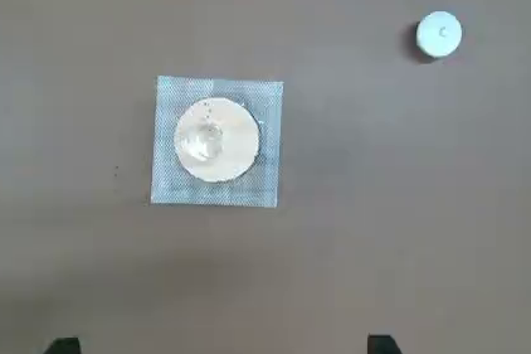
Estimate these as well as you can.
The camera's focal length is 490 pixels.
Report the depth value at the small white cap seen at (439, 33). Report lengths in centimetres. -> About 56.2 centimeters.
Width across the small white cap seen at (439, 33), please. Report lengths in centimetres. -> Probably around 5.2 centimeters.
